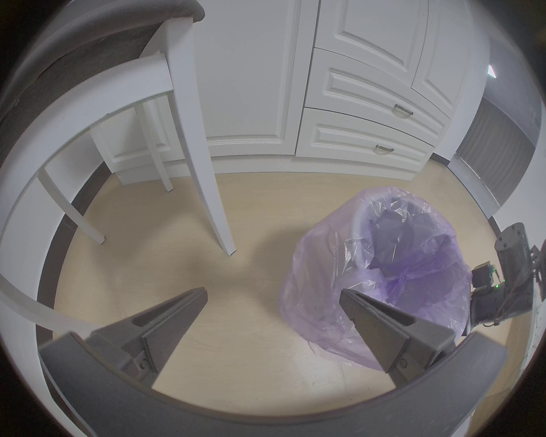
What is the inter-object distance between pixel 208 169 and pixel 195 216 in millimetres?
304

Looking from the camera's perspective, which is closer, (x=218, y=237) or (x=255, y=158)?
(x=218, y=237)

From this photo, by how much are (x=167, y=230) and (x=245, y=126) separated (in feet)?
1.33

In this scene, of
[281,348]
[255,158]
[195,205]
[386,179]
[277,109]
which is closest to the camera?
[281,348]

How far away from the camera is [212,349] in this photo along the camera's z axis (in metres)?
0.23

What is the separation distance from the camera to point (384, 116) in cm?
38.8

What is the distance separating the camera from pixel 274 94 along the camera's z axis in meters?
0.34

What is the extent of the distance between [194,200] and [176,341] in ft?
1.60

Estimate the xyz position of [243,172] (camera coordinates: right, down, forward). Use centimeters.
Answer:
(-12.0, -18.8, 57.2)

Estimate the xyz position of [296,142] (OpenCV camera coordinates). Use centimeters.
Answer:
(8.3, -27.1, 48.5)

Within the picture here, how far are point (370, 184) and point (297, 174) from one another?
1.171 ft

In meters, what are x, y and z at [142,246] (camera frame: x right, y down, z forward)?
(-0.390, 0.081, 0.348)

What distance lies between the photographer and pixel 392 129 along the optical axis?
0.43m

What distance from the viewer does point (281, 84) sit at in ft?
1.06

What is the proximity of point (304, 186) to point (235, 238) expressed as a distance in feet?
1.06

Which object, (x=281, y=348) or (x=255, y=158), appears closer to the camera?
(x=281, y=348)

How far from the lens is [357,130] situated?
0.44 meters

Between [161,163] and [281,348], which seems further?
[161,163]

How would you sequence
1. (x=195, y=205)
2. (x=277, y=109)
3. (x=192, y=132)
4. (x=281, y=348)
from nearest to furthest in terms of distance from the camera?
(x=192, y=132) → (x=281, y=348) → (x=277, y=109) → (x=195, y=205)

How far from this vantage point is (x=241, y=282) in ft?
1.06

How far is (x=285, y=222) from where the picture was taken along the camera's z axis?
440 millimetres

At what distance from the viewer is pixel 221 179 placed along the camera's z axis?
540 millimetres

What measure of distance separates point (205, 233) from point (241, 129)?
0.34 m
